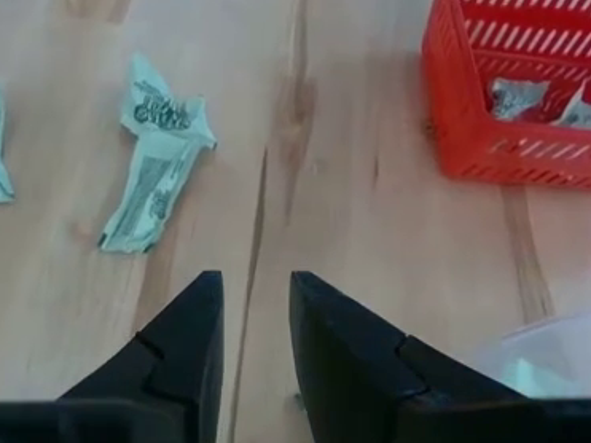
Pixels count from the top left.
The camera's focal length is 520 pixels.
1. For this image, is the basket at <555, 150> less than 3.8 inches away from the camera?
No.
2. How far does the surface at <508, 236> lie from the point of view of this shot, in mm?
260
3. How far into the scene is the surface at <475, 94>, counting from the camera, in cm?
22.2
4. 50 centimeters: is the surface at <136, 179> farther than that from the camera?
No.
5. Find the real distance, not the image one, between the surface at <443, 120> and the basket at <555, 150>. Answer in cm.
5.0
